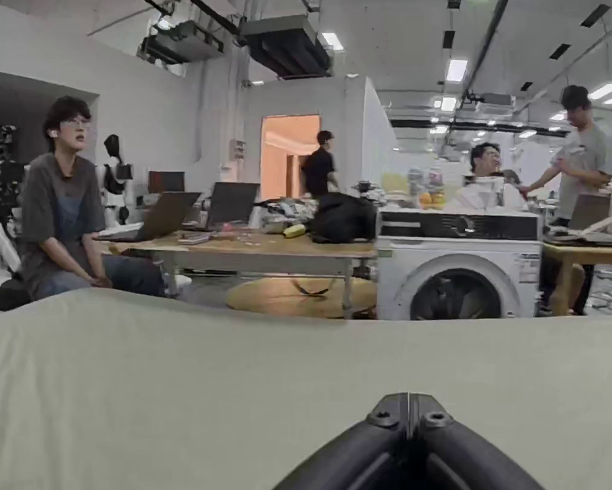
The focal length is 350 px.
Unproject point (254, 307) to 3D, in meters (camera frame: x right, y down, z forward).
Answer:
(-0.224, 0.261, 1.463)

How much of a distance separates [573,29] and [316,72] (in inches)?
228.93

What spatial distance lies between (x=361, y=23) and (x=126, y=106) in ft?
16.609

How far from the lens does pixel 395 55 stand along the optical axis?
7255 millimetres

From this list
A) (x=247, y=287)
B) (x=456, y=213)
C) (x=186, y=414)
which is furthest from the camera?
(x=247, y=287)

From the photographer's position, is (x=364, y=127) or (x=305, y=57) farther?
(x=364, y=127)

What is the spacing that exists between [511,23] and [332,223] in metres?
7.720

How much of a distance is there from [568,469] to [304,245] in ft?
3.133

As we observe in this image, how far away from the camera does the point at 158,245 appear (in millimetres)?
1154

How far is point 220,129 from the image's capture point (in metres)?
5.948

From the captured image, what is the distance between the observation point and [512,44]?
21.089 ft

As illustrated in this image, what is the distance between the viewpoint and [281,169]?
6.539 m

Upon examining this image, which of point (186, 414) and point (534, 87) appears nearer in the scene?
point (186, 414)

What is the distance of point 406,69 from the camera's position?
738.0cm

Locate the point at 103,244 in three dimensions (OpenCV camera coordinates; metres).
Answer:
(-0.787, -0.003, 1.219)

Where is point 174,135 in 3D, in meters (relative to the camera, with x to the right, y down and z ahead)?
(-2.369, -1.837, 5.694)

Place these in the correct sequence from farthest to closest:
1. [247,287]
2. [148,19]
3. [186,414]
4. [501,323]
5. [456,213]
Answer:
[148,19]
[247,287]
[456,213]
[501,323]
[186,414]

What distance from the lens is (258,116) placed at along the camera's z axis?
6.343 meters

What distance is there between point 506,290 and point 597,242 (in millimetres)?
394

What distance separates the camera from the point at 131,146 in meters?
4.885

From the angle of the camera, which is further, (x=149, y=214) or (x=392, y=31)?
(x=392, y=31)

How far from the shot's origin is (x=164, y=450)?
395 millimetres

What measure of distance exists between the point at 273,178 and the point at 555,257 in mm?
5921
